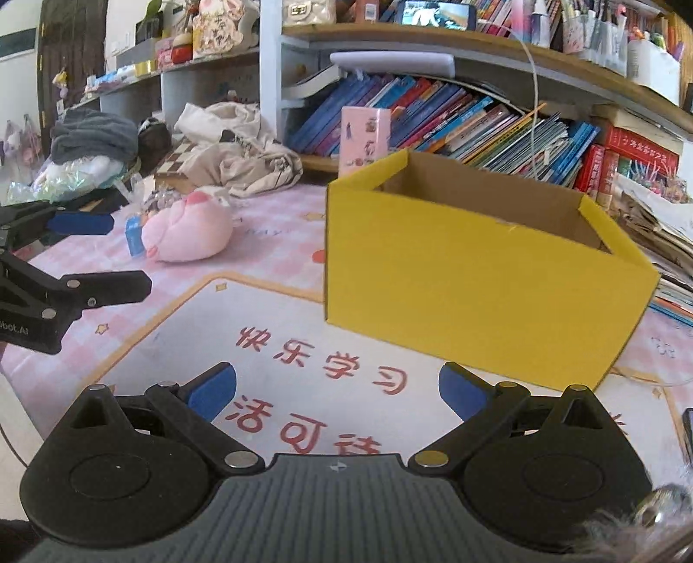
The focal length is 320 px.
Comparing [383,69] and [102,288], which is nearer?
[102,288]

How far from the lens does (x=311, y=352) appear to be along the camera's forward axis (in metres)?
0.24

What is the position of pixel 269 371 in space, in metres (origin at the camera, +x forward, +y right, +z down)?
(0.227, -0.047, 0.060)

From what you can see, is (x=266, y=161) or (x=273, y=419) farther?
(x=266, y=161)

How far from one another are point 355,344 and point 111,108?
1.26 metres

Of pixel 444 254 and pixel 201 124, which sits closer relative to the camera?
pixel 444 254

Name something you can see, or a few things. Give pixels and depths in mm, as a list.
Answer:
- open yellow cardboard box (477, 282): 194 mm
- tall pink carton (364, 139): 469 mm
- pink plush toy (186, 234): 319 mm

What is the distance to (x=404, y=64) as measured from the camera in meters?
0.45

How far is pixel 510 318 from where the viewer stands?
0.641 feet

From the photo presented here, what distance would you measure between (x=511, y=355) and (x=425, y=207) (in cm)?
12.6

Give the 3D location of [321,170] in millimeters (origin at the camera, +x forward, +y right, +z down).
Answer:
(672, -28, -255)

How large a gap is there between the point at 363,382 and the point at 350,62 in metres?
0.53

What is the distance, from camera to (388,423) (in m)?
0.19

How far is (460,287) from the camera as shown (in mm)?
201

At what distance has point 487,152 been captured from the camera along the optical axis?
0.53m

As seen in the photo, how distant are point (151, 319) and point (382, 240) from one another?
8.59 inches

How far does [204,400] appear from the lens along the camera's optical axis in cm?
9.7

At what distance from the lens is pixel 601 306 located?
15.8cm
